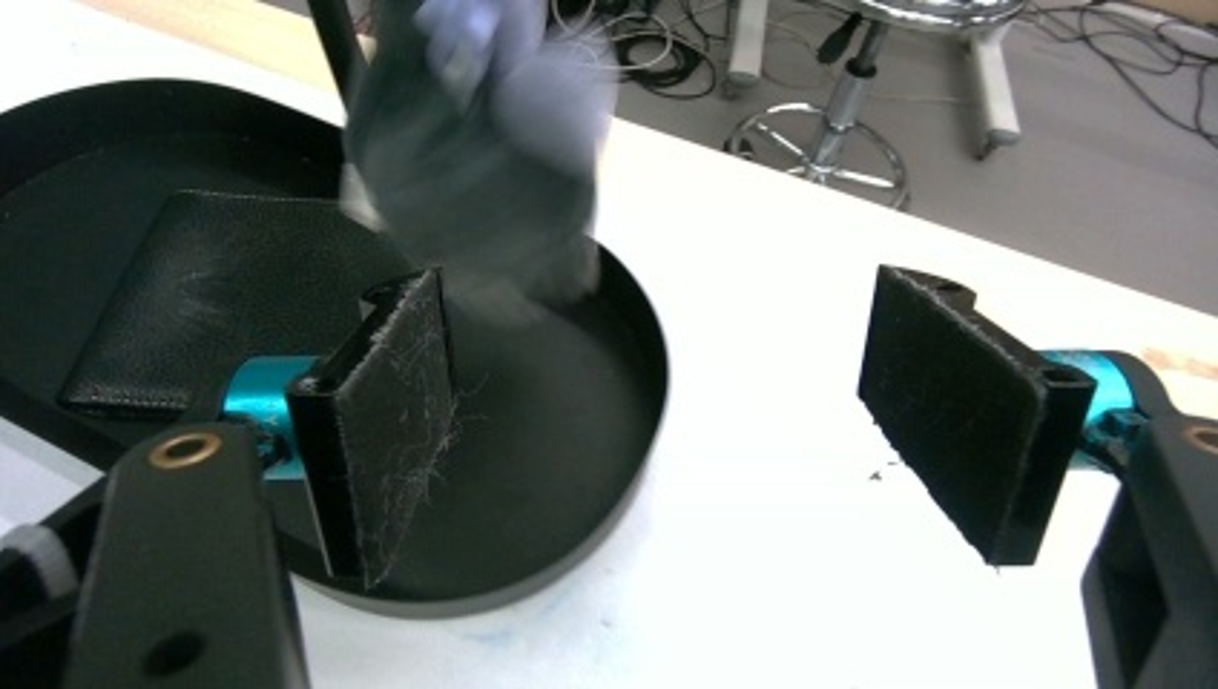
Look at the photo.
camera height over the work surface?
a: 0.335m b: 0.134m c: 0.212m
c
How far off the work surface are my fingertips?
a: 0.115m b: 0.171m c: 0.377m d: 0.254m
a
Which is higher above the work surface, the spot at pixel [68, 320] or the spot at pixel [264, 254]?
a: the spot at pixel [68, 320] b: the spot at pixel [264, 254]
b
